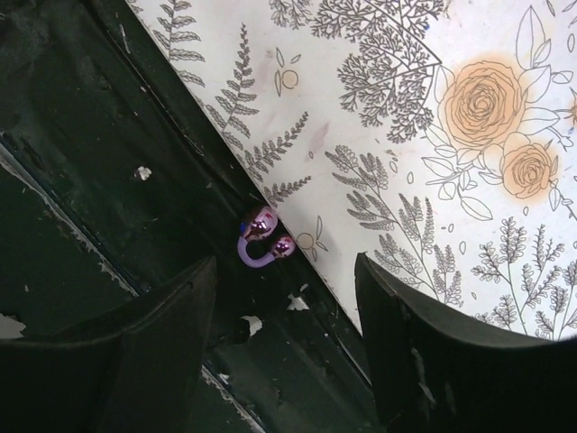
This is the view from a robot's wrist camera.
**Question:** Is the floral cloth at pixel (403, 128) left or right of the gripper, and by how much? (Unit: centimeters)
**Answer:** 5.4 centimetres to the right

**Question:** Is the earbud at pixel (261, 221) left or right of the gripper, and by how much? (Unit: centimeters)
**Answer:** 1.1 centimetres to the left

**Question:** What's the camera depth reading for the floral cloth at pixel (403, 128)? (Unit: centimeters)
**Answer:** approx. 16.2 centimetres

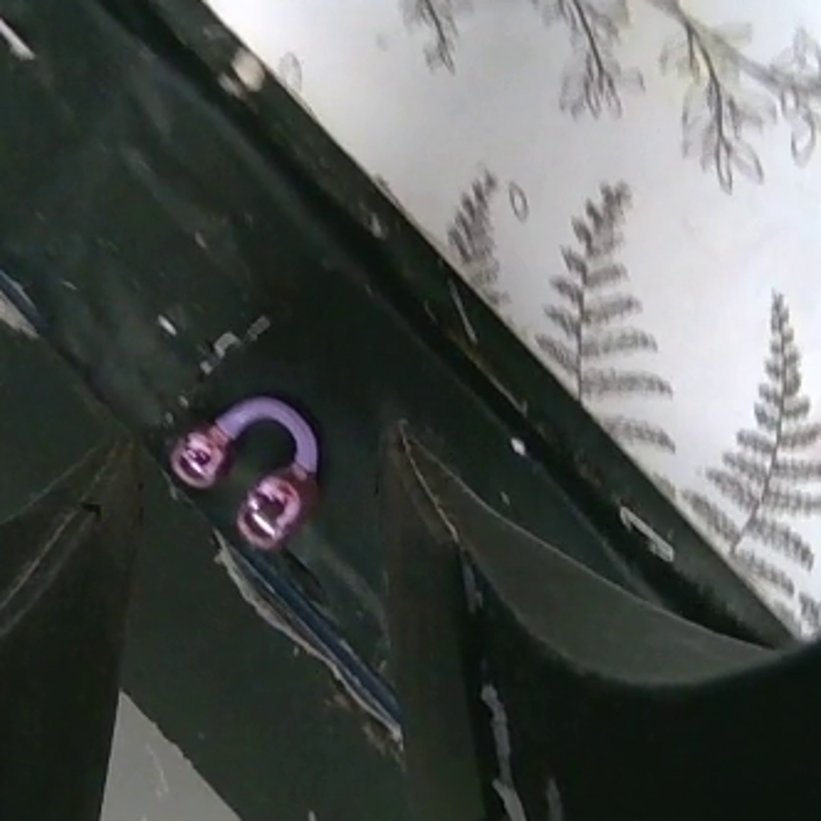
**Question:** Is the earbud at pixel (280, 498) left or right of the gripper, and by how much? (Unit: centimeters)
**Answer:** 0.4 centimetres to the right

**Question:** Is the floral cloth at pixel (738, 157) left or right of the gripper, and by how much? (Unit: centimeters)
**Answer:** 6.9 centimetres to the right

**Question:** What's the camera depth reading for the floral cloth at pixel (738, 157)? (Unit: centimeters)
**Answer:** approx. 13.9 centimetres

